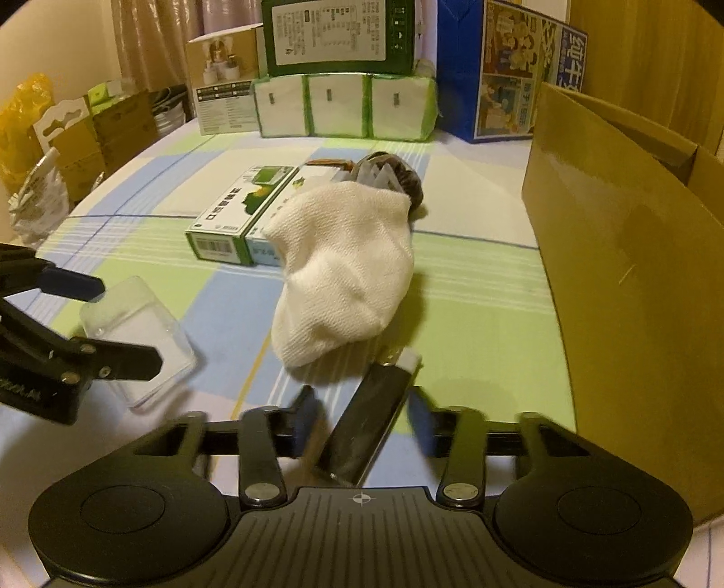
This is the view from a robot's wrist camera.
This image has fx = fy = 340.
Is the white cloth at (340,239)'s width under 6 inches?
yes
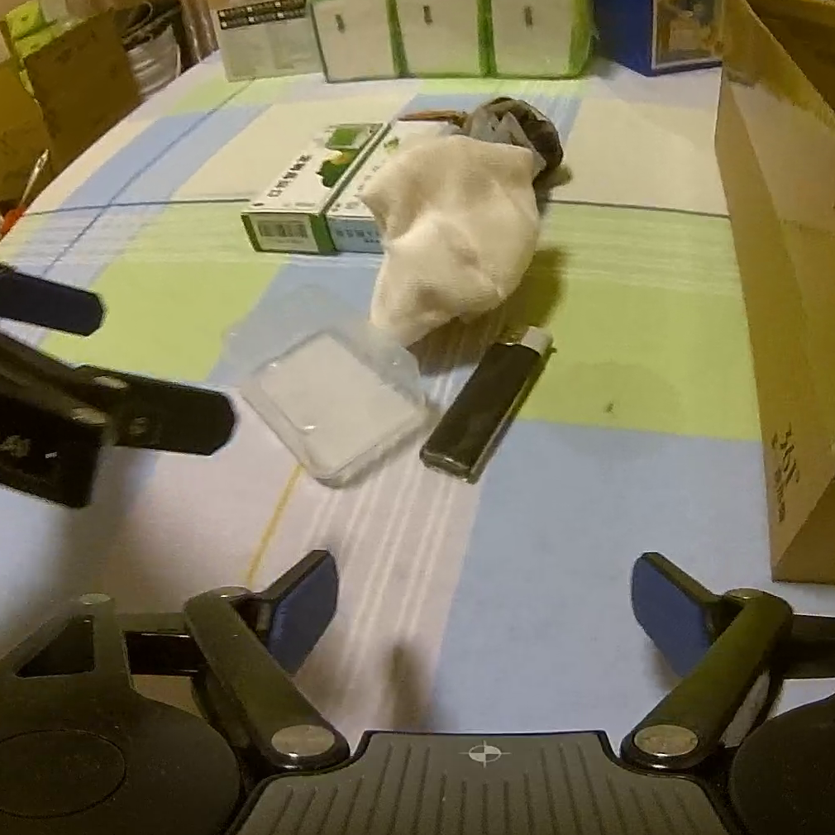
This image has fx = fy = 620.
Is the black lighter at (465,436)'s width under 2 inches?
yes
